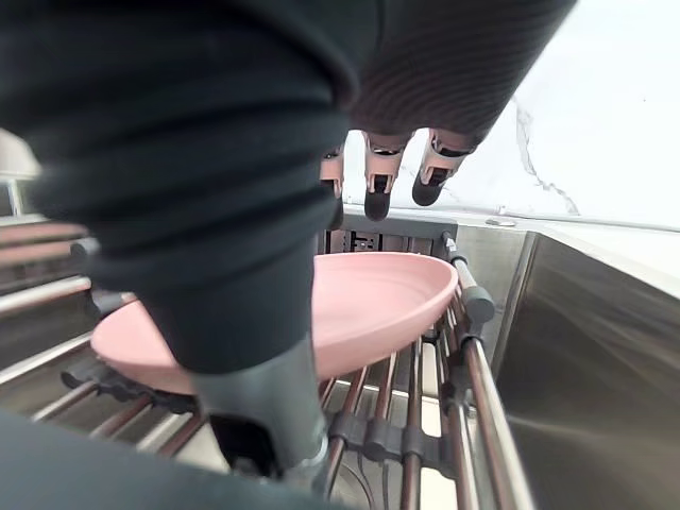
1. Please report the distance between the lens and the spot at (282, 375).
Depth: 6 cm.
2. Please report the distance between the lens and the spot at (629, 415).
Depth: 15 cm.
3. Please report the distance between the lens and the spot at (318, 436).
Depth: 8 cm.
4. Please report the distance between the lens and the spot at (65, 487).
Depth: 7 cm.
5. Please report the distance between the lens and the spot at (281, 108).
Depth: 5 cm.
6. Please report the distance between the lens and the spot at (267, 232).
Depth: 5 cm.
